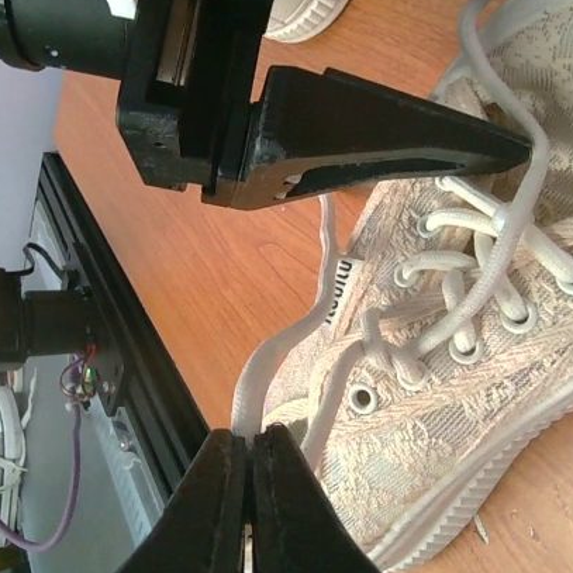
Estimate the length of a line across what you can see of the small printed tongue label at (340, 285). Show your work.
Real size ≈ 2.2 cm
Endpoints: (325, 323), (352, 258)
Size in the image = √((352 - 325)² + (323 - 258)²) = 70 px
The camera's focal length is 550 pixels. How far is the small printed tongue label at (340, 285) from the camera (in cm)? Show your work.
Depth = focal length × real size / size in the image = 550 × 2.2 / 70 = 17.3 cm
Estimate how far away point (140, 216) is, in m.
0.46
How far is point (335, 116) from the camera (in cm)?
11.8
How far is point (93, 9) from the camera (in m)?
0.13
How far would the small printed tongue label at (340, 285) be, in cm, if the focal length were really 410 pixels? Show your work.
Depth = focal length × real size / size in the image = 410 × 2.2 / 70 = 12.9 cm
